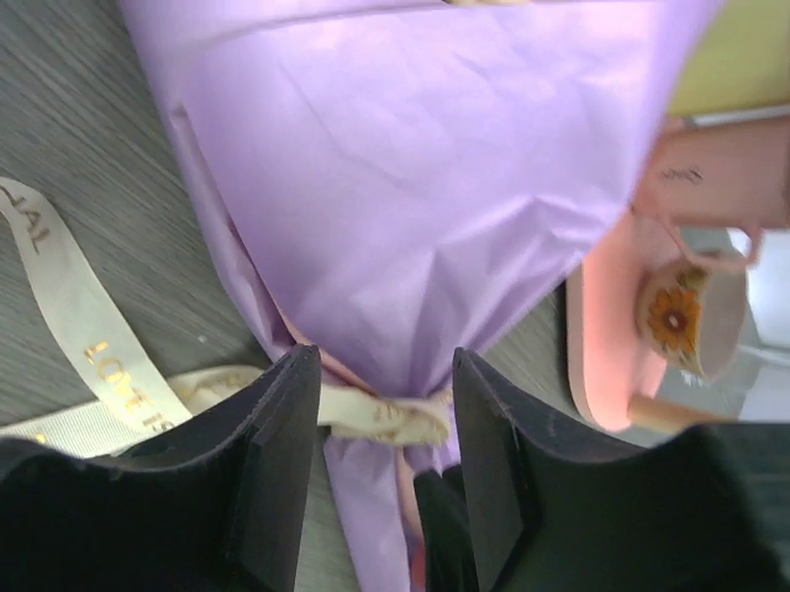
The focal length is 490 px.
Input: If this image loads line by line from the bottom up, which of the flowered cup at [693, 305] or the pink mug appears on screen first?
Output: The flowered cup
Input: To back away from the pink mug, should the gripper move toward the left or right side of the image?
Output: Left
